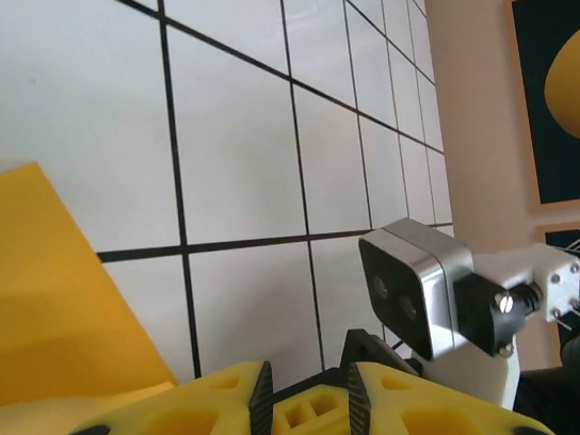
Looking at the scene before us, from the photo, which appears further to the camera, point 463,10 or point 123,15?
point 463,10

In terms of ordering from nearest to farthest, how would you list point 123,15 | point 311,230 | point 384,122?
point 123,15, point 311,230, point 384,122

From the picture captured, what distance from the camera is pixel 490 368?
14.4 centimetres

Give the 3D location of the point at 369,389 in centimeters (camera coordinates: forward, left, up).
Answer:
(7.5, -1.4, -3.1)

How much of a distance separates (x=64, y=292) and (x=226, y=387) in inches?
3.23

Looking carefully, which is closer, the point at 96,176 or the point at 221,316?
the point at 96,176

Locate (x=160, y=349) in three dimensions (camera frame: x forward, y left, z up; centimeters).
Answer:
(16.1, 4.9, -5.0)

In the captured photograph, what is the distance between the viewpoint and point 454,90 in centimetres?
65.3

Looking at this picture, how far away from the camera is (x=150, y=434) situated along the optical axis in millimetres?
66

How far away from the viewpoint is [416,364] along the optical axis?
18.4 centimetres

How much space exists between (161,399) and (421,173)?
458mm

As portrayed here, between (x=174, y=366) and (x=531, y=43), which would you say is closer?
(x=174, y=366)

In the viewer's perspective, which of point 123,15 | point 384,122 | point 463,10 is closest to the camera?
point 123,15

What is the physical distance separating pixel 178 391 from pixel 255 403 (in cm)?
1.4

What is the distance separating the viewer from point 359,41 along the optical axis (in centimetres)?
37.6

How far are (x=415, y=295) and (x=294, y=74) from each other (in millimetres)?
182

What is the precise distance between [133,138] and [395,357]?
14.3 centimetres

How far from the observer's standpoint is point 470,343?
150 mm

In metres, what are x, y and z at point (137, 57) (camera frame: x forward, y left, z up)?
(0.171, 0.061, 0.064)

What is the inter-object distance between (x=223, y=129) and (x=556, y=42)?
1.962ft

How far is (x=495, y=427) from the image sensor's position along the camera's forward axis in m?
0.062

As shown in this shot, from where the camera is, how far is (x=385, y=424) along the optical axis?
0.064 m

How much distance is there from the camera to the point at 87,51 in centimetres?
15.3
